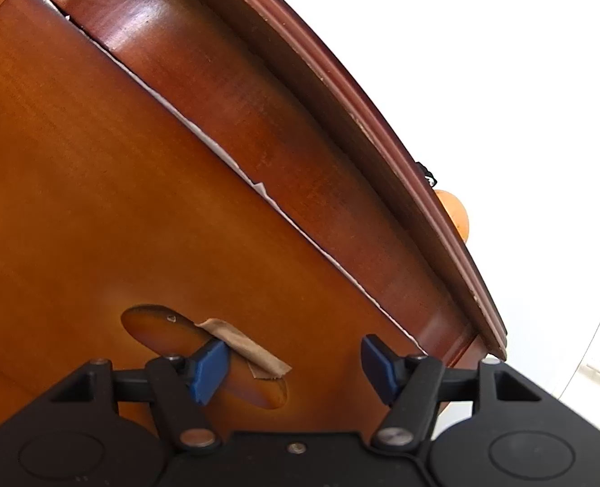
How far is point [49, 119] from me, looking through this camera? Maybe 0.099 m.
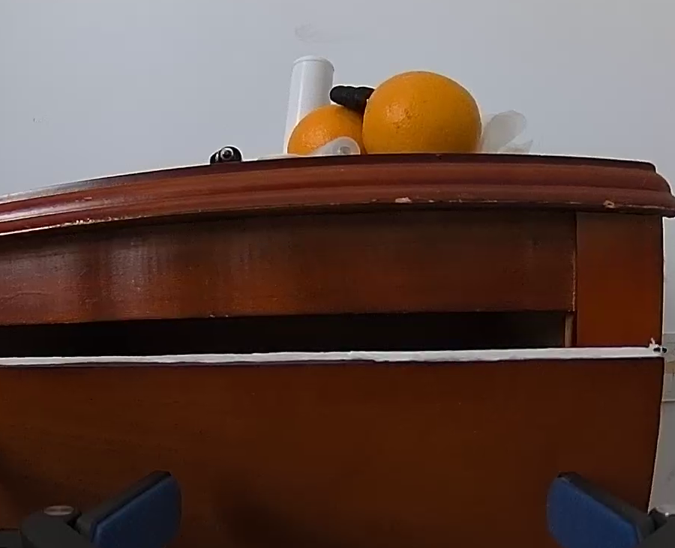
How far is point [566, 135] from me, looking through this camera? Maybe 0.586 m.
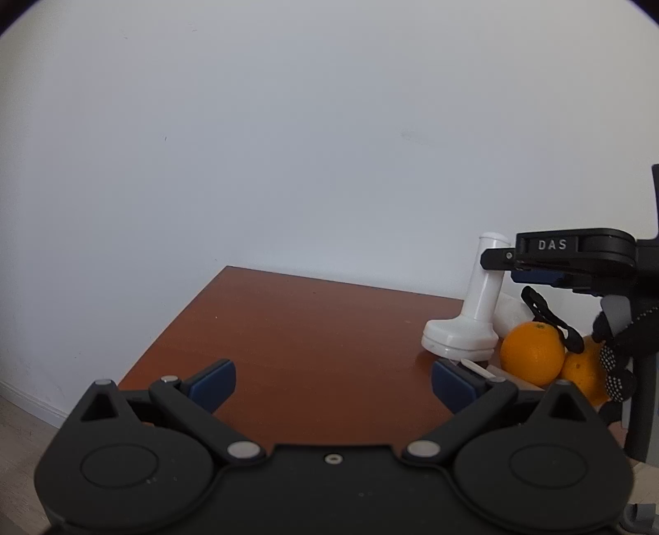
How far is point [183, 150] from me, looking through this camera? Maybe 0.402 m.
